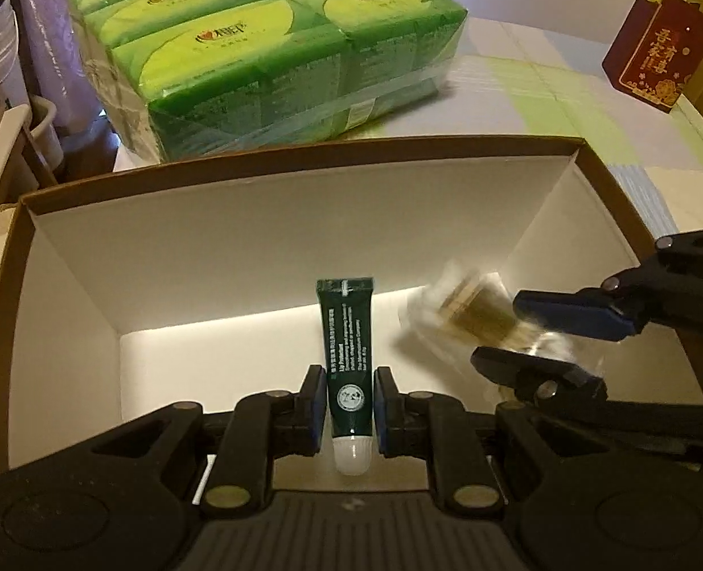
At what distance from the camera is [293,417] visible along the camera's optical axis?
10.6 centimetres

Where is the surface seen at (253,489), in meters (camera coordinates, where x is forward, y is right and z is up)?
(0.061, -0.015, -0.032)

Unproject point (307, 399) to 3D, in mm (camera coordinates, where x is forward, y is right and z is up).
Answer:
(116, -12, -32)

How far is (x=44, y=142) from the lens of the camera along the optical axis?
1009 millimetres

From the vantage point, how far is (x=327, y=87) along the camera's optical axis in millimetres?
254

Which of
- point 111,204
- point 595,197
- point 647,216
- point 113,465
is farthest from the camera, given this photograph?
point 647,216

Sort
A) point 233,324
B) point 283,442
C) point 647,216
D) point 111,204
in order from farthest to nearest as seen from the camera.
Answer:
point 647,216 → point 233,324 → point 111,204 → point 283,442

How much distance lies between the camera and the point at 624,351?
6.71 inches

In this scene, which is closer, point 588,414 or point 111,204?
point 588,414

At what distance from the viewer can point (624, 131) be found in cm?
40.1

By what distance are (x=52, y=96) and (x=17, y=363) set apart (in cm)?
154.1

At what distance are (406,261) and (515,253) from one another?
76 millimetres

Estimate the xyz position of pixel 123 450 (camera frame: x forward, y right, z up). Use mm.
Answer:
(74, -47, -34)

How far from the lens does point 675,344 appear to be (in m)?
0.14

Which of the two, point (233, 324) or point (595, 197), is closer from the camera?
point (595, 197)

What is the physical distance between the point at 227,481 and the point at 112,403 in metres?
0.16

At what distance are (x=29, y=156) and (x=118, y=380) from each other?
1.12m

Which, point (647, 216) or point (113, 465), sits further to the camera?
point (647, 216)

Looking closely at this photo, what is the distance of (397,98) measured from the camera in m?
0.32

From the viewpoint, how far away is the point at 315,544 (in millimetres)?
49

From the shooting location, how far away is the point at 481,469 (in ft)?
0.22

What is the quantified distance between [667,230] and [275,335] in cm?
37.0

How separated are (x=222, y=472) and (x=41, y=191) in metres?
0.12
